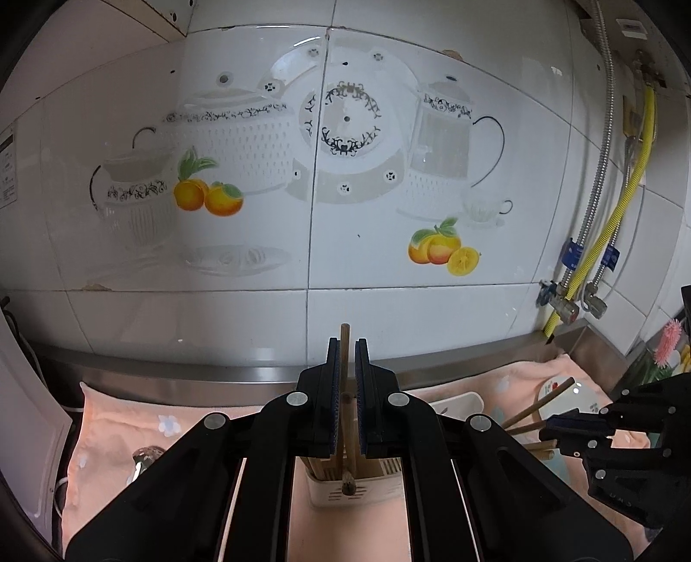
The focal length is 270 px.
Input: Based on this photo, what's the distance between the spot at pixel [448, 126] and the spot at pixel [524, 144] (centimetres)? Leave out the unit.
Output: 11.1
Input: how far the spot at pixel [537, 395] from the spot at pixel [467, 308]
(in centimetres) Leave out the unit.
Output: 28.4
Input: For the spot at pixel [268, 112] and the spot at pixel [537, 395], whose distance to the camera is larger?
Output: spot at pixel [537, 395]
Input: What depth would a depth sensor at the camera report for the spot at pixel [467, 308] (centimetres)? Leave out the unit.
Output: 33.1
